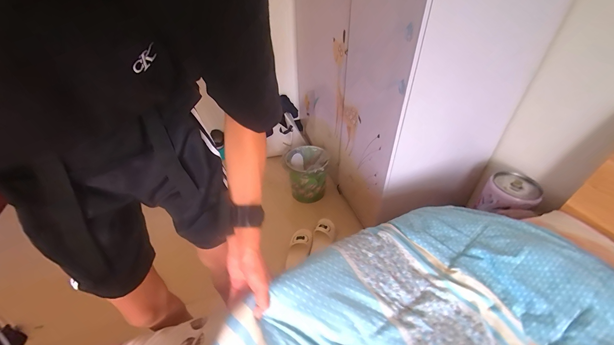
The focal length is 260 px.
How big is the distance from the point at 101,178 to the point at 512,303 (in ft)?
2.757

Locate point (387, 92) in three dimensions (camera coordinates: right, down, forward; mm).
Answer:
(270, -271, 882)

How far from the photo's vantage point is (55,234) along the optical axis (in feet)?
1.418

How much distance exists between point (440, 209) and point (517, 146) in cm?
47.9

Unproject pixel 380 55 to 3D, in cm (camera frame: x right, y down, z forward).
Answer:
(25.0, -39.7, 88.7)

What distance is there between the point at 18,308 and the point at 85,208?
3.629 ft

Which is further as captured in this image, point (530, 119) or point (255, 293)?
point (530, 119)

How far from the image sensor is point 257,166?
420mm

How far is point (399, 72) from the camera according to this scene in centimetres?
80.2

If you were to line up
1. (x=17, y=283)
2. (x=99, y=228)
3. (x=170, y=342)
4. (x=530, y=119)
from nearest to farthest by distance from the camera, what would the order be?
(x=99, y=228) < (x=170, y=342) < (x=530, y=119) < (x=17, y=283)

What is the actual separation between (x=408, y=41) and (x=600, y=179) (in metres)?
0.649

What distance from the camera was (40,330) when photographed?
105.1cm

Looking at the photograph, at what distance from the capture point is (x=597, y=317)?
0.507 metres

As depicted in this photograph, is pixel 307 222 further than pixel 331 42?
Yes

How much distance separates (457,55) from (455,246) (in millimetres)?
487

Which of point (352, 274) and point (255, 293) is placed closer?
point (255, 293)

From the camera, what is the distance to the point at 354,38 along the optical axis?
3.344 ft

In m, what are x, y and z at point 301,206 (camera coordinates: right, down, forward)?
(-0.032, 0.213, 1.635)

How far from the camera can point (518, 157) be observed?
103.4 centimetres

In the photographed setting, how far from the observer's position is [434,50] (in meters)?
0.752

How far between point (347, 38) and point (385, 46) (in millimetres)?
267

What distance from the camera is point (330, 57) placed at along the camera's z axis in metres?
1.263

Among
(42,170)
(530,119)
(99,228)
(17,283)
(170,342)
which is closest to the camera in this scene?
(42,170)
